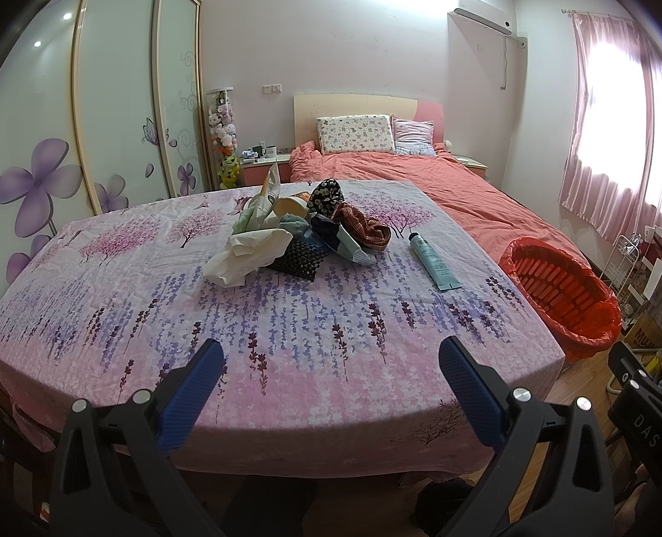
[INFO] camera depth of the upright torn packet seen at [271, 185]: 0.381 metres
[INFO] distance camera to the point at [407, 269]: 0.342 metres
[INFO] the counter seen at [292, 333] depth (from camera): 0.255 metres
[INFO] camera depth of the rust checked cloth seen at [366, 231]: 0.335 metres
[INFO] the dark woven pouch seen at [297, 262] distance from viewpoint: 0.326 metres
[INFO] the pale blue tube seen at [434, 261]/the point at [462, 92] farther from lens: the point at [462, 92]
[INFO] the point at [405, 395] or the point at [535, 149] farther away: the point at [535, 149]
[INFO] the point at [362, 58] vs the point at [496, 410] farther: the point at [362, 58]
